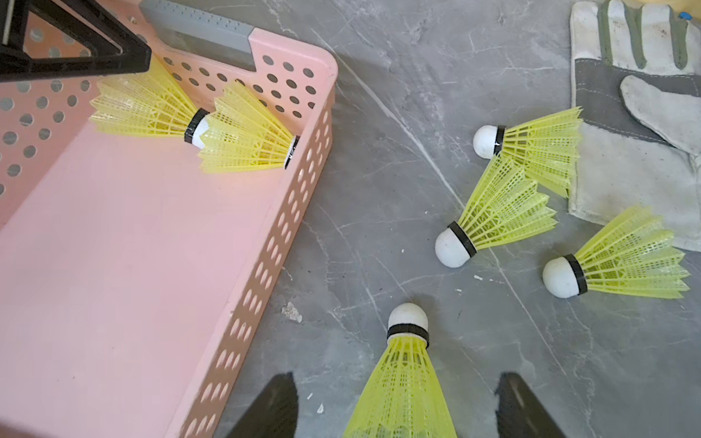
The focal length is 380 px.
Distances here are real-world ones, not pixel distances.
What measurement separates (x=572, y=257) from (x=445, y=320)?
9.9cm

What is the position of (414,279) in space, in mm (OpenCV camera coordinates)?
(49, 40, 281)

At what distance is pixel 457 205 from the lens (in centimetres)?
30.1

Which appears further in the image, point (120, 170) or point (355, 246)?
point (120, 170)

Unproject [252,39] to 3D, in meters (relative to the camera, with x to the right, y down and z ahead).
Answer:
(-0.065, -0.114, 0.255)

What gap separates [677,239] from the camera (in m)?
0.28

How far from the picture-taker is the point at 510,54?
0.36 m

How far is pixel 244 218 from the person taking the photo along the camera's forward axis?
298mm

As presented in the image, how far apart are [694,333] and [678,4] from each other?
1.162ft

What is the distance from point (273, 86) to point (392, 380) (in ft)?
0.67

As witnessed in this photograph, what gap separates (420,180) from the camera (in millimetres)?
309

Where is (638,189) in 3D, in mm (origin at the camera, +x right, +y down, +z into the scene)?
(242, -23, 296)

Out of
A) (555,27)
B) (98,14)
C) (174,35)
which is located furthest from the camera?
(555,27)

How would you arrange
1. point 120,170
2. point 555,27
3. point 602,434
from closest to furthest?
point 602,434, point 120,170, point 555,27

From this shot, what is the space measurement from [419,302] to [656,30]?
1.213 feet

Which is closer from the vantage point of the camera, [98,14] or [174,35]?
[98,14]

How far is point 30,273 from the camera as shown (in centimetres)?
28.8

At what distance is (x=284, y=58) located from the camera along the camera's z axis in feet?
0.84

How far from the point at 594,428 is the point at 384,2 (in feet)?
1.28

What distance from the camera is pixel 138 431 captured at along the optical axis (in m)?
0.25

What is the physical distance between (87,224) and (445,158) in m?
0.28

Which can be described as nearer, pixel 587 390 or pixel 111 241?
pixel 587 390

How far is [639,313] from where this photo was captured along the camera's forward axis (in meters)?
0.27
